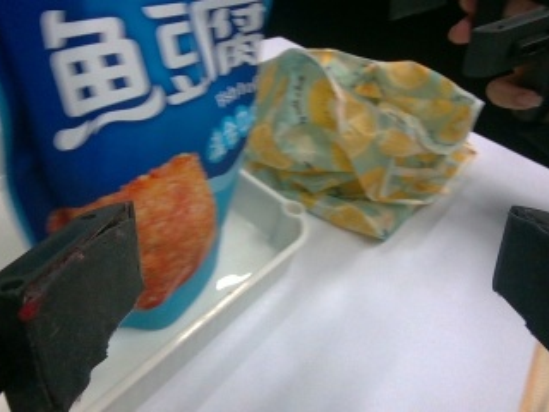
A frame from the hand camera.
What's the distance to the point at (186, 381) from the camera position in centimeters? 19.3
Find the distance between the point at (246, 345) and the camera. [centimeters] 21.5
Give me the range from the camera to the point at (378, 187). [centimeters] 29.1
